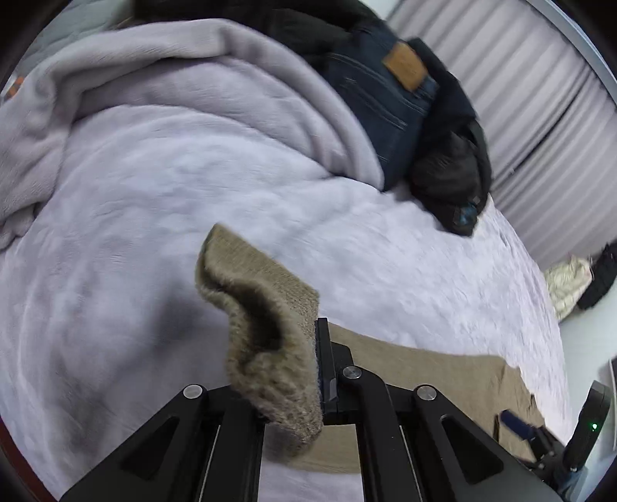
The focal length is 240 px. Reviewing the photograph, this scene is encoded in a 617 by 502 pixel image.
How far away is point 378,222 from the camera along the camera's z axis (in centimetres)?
30.2

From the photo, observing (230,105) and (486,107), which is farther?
(486,107)

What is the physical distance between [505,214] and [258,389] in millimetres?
2023

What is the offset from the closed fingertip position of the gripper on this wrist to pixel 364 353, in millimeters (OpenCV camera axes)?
(44, 37, 47)

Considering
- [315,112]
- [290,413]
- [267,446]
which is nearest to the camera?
[290,413]

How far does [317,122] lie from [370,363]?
0.25m

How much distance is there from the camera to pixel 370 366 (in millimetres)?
173

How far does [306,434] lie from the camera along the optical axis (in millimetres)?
62

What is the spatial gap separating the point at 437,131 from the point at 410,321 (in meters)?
0.35

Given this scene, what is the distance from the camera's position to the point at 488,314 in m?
0.34

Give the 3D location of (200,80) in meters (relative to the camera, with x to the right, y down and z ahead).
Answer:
(-0.090, -0.149, 0.136)

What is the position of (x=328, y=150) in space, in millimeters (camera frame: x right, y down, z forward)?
(22, -139, 269)

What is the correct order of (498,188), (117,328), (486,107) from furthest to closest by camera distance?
(498,188) > (486,107) > (117,328)

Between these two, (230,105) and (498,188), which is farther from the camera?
(498,188)

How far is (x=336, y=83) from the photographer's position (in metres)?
0.24

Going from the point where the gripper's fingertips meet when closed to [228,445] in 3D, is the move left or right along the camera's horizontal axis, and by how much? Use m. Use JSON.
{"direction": "left", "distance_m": 0.021}

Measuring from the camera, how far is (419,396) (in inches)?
2.47

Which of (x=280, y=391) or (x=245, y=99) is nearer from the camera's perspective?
(x=280, y=391)

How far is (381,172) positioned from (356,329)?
282 millimetres

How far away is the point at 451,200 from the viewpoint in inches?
16.13

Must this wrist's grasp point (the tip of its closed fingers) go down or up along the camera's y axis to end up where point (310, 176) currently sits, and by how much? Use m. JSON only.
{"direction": "up", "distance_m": 0.126}

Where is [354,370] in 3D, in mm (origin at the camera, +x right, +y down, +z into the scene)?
(16, 39, 80)

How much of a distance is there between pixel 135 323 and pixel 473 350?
0.38 metres

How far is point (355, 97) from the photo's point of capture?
0.26 meters

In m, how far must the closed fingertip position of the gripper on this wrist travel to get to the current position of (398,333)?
0.12

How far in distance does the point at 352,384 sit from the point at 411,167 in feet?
1.40

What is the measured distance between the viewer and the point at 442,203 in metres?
0.43
